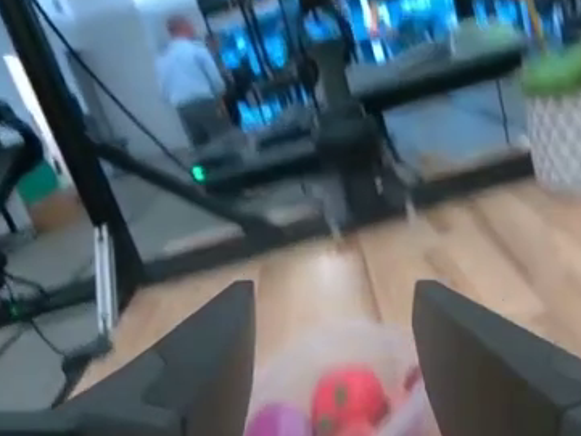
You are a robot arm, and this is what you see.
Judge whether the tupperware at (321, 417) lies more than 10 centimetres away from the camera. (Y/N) Y
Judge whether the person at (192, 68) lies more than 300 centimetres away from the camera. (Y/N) Y
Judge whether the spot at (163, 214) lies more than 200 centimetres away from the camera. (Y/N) N
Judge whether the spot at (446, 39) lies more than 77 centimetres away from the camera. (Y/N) Y
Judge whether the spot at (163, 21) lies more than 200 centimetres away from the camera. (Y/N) Y
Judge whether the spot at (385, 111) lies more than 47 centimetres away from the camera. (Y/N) Y
